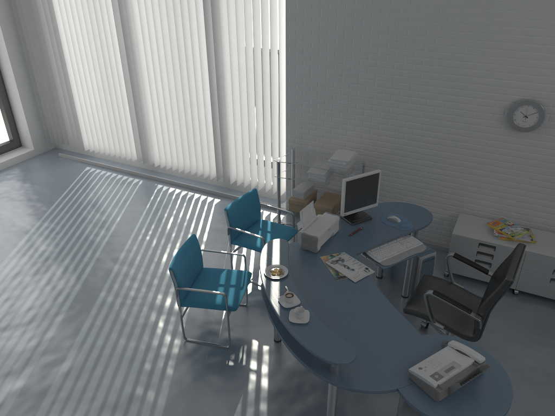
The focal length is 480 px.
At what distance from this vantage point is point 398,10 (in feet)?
13.7

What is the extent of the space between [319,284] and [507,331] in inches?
70.4

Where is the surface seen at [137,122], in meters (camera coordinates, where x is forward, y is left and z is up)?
(6.29, 1.83, 1.12)

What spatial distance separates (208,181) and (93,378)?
10.8ft

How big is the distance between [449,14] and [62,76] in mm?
5127

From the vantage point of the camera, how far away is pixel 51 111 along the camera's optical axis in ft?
23.2

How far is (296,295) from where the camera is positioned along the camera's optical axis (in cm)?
296

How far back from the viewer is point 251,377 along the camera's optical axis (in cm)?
354

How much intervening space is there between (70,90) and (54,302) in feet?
11.6

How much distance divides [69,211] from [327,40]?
3596mm

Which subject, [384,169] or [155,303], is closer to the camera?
[155,303]

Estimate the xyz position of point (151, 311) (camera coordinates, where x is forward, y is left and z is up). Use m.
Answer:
(4.18, 1.10, -0.90)

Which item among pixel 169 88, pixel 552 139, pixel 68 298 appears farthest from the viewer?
pixel 169 88

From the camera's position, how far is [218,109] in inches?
226

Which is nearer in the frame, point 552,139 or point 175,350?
point 175,350

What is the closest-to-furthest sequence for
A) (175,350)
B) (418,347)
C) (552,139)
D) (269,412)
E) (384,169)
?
(418,347) < (269,412) < (175,350) < (552,139) < (384,169)

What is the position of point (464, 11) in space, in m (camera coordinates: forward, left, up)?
(3.95, -1.54, 1.62)

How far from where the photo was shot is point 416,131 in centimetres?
457

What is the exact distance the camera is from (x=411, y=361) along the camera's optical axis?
8.76ft

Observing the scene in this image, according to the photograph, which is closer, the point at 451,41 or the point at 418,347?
the point at 418,347

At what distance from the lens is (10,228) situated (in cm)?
544

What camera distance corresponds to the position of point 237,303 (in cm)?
367

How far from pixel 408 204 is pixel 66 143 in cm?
528
